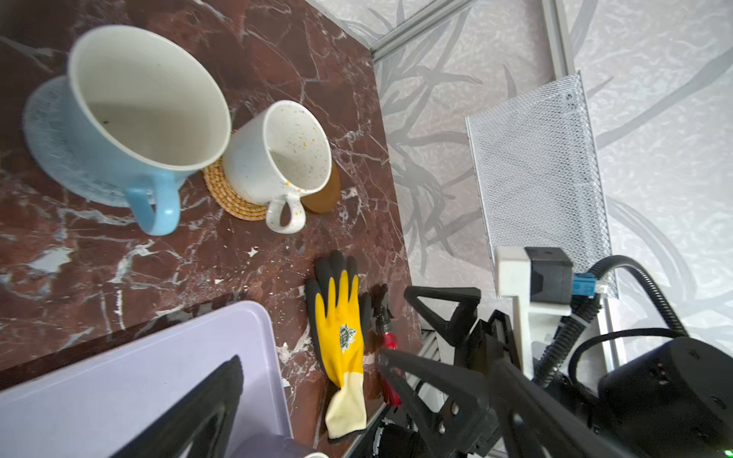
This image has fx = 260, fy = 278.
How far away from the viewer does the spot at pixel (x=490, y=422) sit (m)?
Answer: 0.164 m
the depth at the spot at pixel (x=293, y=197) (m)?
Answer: 0.268 m
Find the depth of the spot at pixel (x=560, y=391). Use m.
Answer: 0.197 m
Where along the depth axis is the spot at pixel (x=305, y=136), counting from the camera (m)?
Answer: 0.308 m
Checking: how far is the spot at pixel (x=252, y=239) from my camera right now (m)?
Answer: 0.320 m
